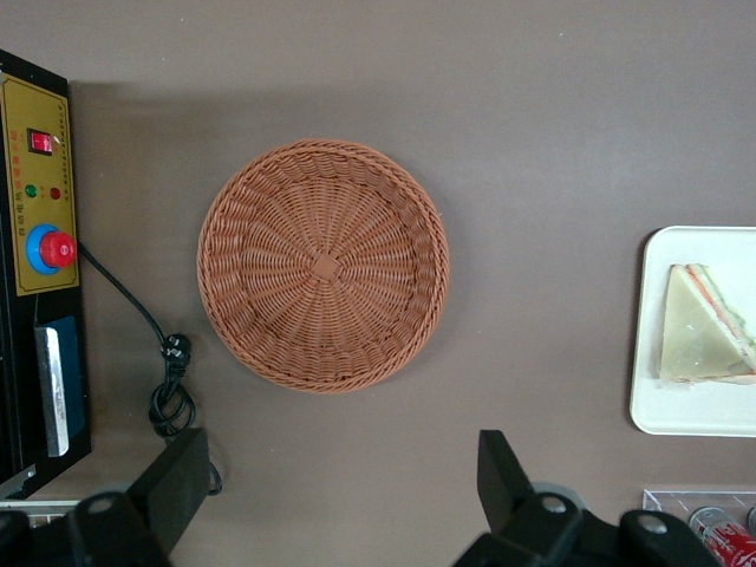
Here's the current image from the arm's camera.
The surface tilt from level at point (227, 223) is 51°.
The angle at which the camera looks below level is 82°.
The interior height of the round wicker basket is 42 mm.
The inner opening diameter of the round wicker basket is 275 mm.
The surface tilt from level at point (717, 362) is 53°.
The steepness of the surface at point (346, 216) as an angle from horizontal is 2°.
